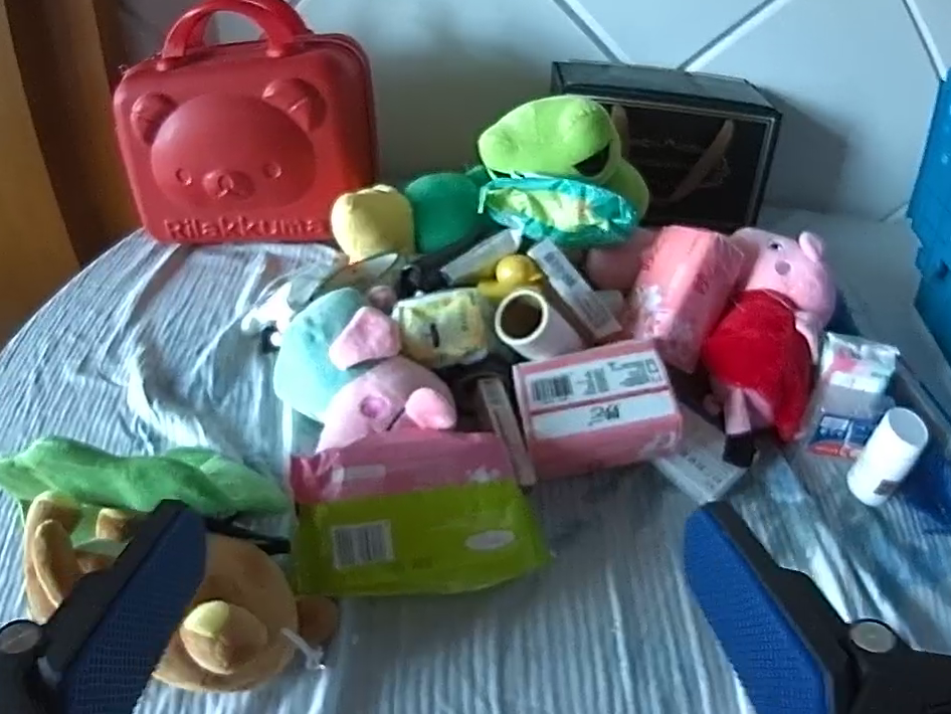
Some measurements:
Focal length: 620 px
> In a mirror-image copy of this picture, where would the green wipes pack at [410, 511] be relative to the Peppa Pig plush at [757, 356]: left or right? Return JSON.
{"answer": "right"}
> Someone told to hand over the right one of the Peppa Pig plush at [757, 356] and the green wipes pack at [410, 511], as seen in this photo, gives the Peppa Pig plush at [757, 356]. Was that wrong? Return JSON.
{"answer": "no"}
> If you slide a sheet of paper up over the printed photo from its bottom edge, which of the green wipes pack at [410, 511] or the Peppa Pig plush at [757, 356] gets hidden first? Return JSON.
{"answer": "the green wipes pack"}
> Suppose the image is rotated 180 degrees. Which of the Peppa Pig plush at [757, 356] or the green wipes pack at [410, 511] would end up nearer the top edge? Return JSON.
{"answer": "the green wipes pack"}
